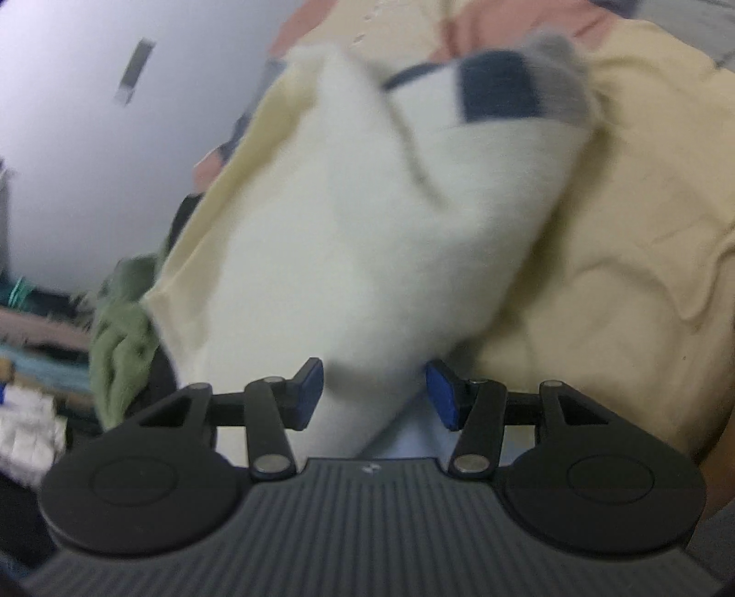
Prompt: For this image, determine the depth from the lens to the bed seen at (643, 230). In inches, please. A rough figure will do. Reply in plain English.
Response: The bed seen at (643, 230) has a depth from the camera of 4 inches.

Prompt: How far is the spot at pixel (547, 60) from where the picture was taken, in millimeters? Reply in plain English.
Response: The spot at pixel (547, 60) appears at a camera distance of 101 millimeters.

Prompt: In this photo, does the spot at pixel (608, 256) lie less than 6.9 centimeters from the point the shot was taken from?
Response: No.

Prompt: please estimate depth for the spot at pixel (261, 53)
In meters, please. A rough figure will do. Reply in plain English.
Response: The spot at pixel (261, 53) appears at a camera distance of 1.40 meters.

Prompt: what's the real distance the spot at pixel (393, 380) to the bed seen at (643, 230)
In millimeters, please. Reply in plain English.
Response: The real-world distance between the spot at pixel (393, 380) and the bed seen at (643, 230) is approximately 129 millimeters.

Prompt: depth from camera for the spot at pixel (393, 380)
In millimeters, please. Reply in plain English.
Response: The depth of the spot at pixel (393, 380) is 148 millimeters.

